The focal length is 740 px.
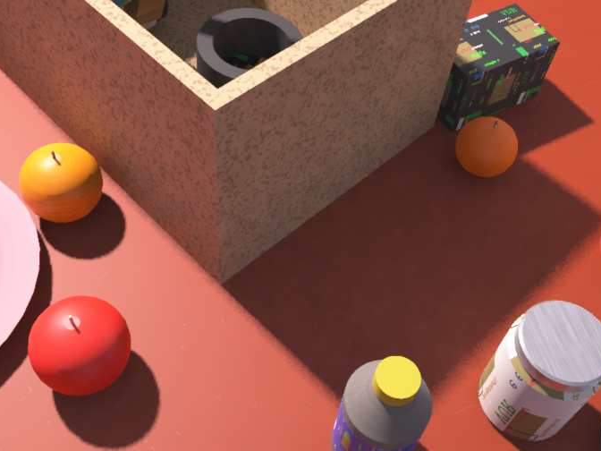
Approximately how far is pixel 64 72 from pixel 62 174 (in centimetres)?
9.4

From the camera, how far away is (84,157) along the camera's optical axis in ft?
2.180

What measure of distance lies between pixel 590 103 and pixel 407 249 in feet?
1.014

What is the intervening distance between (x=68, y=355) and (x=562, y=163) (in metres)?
0.530

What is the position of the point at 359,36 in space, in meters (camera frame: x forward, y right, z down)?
(0.564, 0.045, -0.143)

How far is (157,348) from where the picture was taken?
0.625 metres

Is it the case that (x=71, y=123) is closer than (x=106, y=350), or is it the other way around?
(x=106, y=350)

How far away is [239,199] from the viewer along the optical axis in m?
0.590

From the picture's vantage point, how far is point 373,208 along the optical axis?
72.9 cm

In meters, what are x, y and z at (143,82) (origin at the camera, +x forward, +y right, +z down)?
(0.548, -0.116, -0.105)

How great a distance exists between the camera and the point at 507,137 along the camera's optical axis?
72.5cm

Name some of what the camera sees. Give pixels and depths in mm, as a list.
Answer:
- jar (545,370): 520 mm
- box (495,65): 747 mm
- bottle (383,408): 493 mm

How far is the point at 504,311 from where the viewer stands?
671mm

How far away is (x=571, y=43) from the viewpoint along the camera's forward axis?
900mm

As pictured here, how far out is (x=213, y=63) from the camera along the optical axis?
700 mm

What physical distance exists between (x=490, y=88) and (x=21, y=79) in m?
0.485

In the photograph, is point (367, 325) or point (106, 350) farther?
point (367, 325)

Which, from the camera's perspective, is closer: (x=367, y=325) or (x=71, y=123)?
(x=367, y=325)
